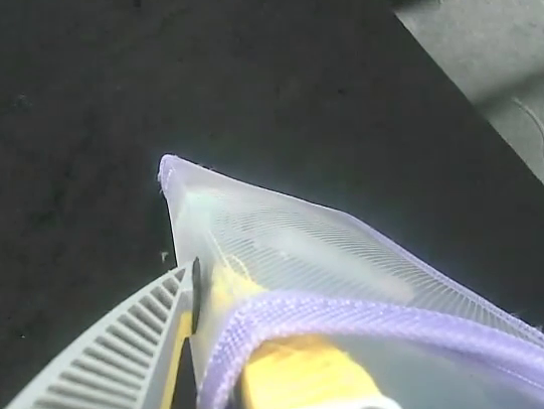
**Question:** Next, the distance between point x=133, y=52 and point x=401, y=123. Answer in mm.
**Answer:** 206 millimeters

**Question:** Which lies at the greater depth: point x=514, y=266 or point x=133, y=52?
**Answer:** point x=514, y=266

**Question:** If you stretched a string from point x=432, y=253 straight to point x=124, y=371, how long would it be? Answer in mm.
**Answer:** 300 millimeters

